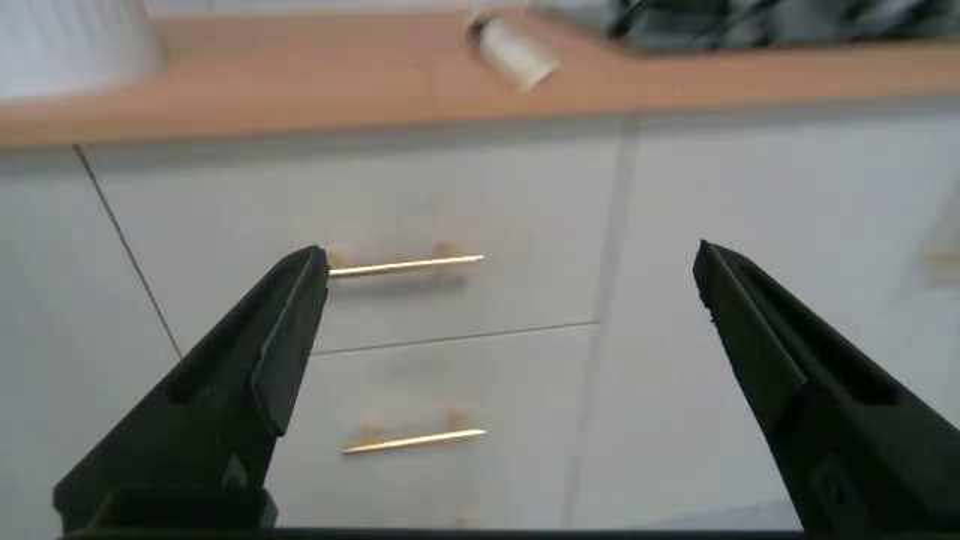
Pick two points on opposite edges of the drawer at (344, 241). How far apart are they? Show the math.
Actual size ≈ 42.8 cm
Edges: (134, 254), (604, 226)
Size in pixels = √((604 − 134)² + (254 − 226)²) = 471 px
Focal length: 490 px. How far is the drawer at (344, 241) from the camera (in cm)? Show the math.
Depth = focal length × actual size / size in pixels = 490 × 42.8 / 471 = 44.5 cm
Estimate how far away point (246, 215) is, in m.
0.411
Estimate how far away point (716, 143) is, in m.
0.463
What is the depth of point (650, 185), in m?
0.478
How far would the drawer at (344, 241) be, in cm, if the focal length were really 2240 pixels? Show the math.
Depth = focal length × actual size / size in pixels = 2240 × 42.8 / 471 = 203.5 cm
